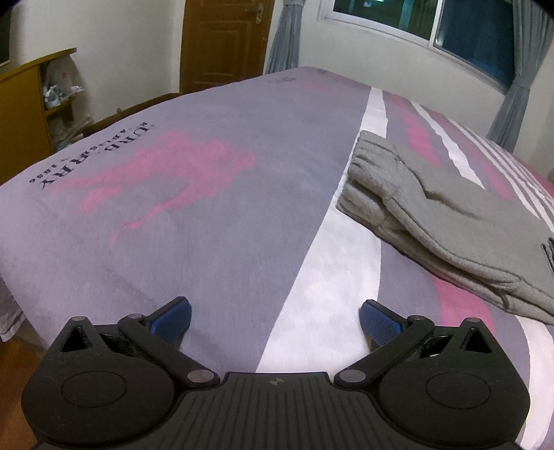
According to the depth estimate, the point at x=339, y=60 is 154 centimetres from the camera.
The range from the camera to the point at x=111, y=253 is 14 centimetres.
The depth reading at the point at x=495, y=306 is 15 centimetres.
